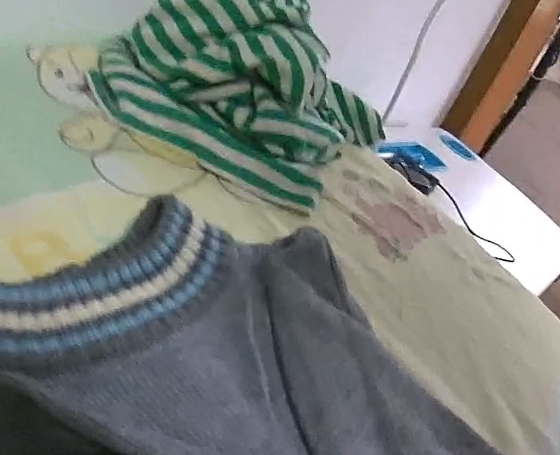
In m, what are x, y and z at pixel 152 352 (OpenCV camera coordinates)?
(-0.056, 0.055, 0.249)

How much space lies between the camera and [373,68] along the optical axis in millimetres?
1059

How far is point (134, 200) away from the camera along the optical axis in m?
0.361

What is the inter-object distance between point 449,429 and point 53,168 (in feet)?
0.930

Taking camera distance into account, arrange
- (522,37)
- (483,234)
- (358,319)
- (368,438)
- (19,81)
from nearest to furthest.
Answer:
(368,438) → (358,319) → (19,81) → (483,234) → (522,37)

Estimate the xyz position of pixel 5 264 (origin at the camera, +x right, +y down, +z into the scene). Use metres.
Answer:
(-0.137, 0.015, 0.270)

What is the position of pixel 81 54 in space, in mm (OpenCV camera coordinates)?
(-173, -164, 498)

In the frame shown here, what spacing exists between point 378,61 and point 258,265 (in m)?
0.825

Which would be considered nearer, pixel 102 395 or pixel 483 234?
pixel 102 395

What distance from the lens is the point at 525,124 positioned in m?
2.516

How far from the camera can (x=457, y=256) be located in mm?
504

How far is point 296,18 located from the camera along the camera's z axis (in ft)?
1.512

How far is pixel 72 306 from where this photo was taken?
0.245 meters

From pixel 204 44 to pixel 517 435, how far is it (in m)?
0.362

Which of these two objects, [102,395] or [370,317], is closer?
[102,395]

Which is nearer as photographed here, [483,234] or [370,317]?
[370,317]

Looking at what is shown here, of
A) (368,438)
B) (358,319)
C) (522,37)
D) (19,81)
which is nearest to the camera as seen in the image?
(368,438)

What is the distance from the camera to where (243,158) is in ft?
1.428

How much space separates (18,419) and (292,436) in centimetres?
12.5

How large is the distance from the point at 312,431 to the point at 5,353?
13.8 cm

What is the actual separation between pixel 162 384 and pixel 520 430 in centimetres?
24.3

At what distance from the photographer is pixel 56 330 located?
23.3cm

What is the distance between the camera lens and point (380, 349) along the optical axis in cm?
30.6
